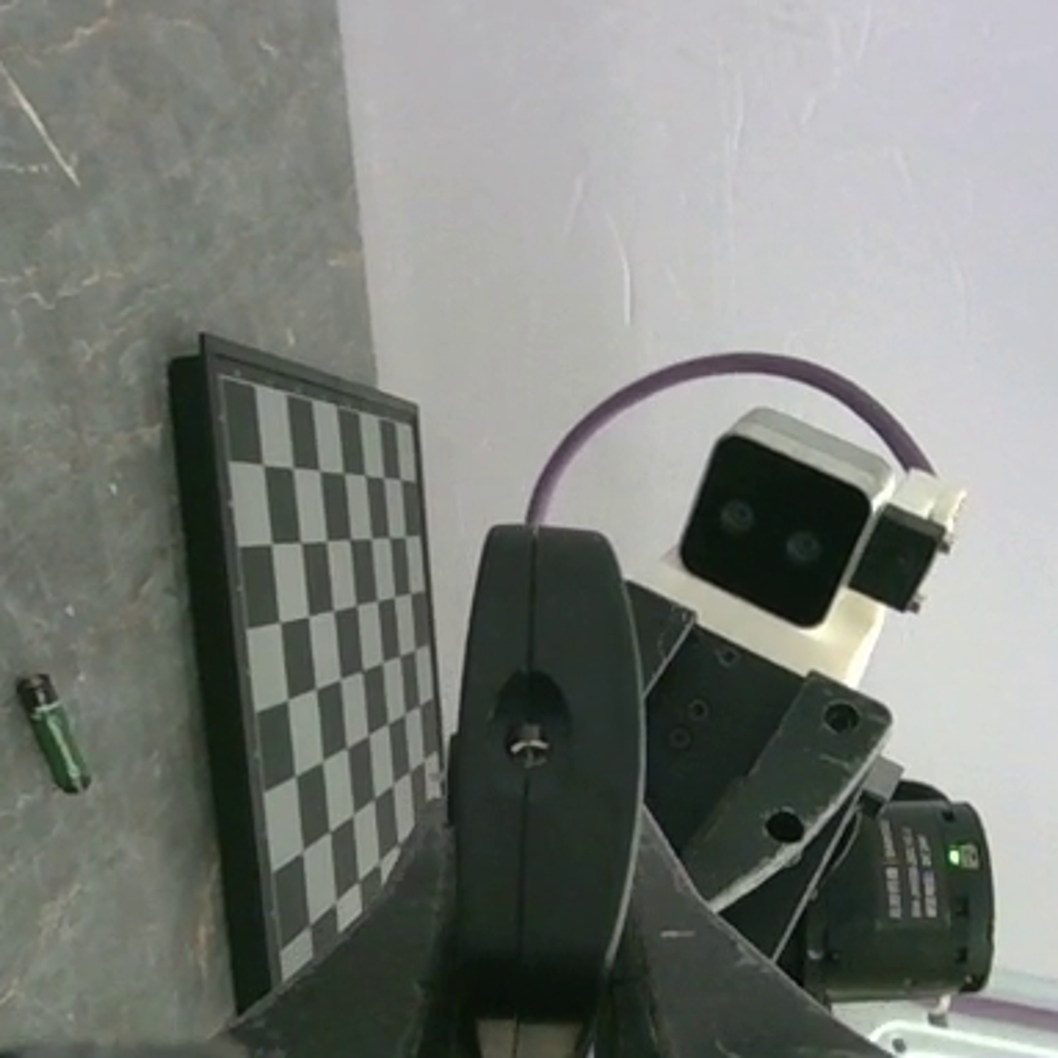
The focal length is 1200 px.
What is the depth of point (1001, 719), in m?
0.803
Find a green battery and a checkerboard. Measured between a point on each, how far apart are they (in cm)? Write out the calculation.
Green battery: pixel (45, 716), depth ≈ 38.7 cm
Checkerboard: pixel (299, 457), depth ≈ 57.7 cm
Difference in the image plane ≈ 12.5 cm
Depth difference = 57.7 - 38.7 = 19.0 cm
Total distance = sqrt(difference in the image plane^2 + depth difference^2) = sqrt(12.5^2 + 19.0^2) = 22.7 cm
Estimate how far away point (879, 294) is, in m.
0.760
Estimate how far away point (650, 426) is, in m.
0.793
